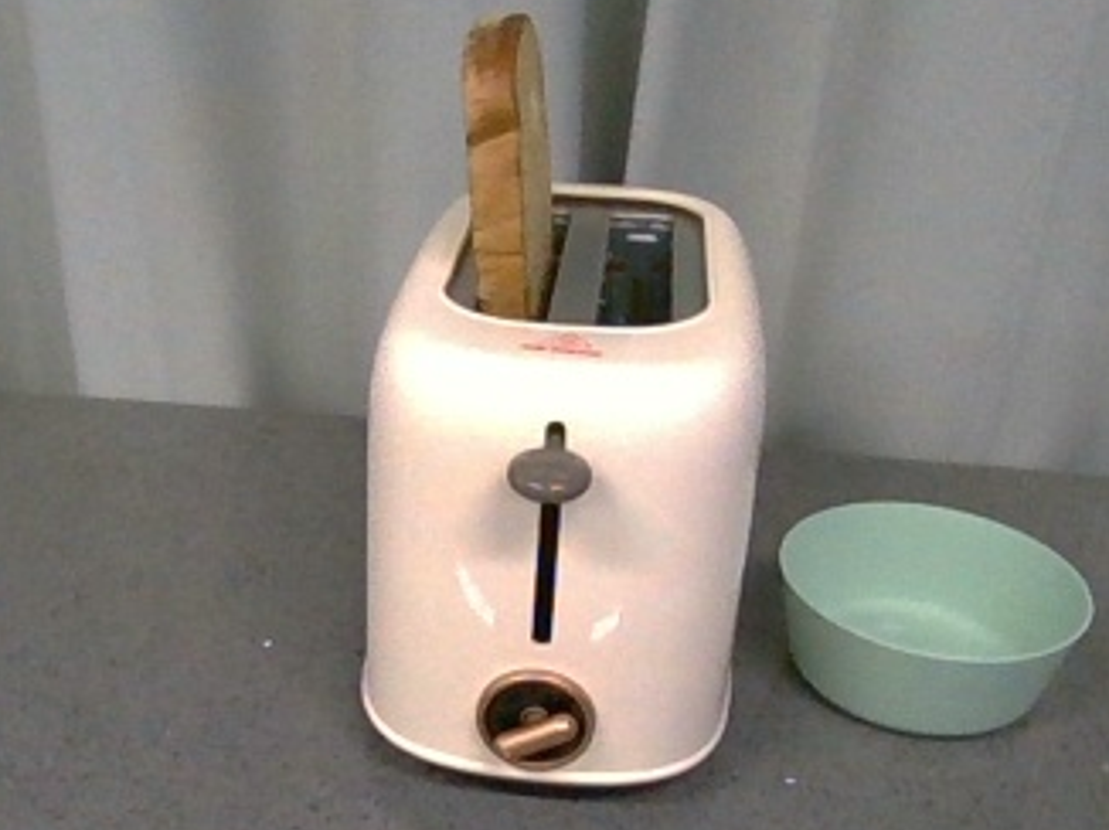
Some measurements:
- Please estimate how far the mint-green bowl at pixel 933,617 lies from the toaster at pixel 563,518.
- roughly 25.2 centimetres
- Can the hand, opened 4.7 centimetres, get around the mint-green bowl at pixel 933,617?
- no
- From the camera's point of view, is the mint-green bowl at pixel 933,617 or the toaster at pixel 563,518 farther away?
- the mint-green bowl
